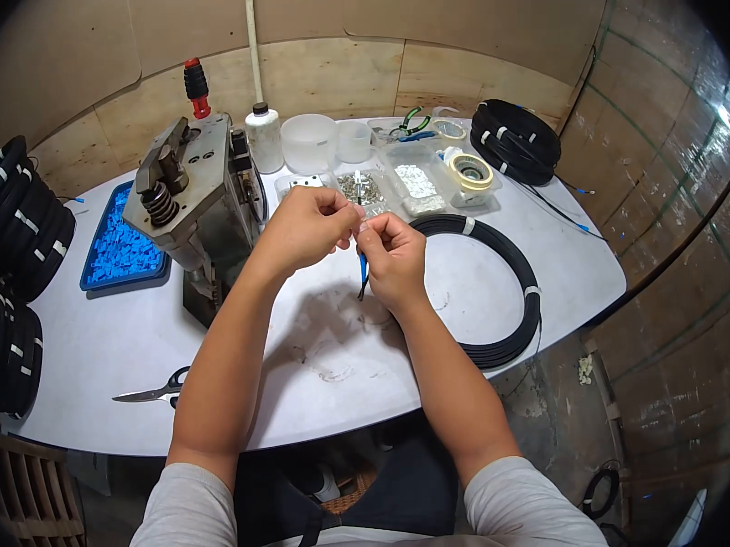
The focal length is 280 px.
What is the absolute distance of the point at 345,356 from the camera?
39.3 cm

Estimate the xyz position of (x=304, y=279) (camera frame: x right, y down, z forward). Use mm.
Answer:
(-99, 9, 457)

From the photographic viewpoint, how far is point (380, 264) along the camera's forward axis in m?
0.292

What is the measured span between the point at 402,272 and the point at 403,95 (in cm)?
83.4

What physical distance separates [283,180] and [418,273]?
36.1 centimetres

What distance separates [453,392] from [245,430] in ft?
0.839

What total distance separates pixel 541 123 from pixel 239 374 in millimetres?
1003

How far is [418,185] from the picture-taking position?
0.583m

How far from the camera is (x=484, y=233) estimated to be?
520 mm

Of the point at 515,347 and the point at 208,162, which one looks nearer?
the point at 208,162

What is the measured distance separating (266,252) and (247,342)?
0.091 metres

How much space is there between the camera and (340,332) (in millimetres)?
413

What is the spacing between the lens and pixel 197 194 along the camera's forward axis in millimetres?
242

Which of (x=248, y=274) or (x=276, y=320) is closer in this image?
(x=248, y=274)

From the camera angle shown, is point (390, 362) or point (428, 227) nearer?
point (390, 362)

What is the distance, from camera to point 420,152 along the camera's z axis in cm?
59.7

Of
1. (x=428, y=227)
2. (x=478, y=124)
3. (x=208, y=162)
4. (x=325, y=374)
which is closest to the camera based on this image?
(x=208, y=162)

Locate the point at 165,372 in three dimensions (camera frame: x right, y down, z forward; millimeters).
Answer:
(-309, 154, 336)

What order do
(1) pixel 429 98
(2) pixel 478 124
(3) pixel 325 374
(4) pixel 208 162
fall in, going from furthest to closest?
(1) pixel 429 98 → (2) pixel 478 124 → (3) pixel 325 374 → (4) pixel 208 162

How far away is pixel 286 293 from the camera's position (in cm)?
44.1

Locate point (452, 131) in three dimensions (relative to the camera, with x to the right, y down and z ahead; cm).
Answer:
(24.9, -40.1, 69.3)

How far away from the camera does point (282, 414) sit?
13.14 inches

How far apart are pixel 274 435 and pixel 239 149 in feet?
1.406
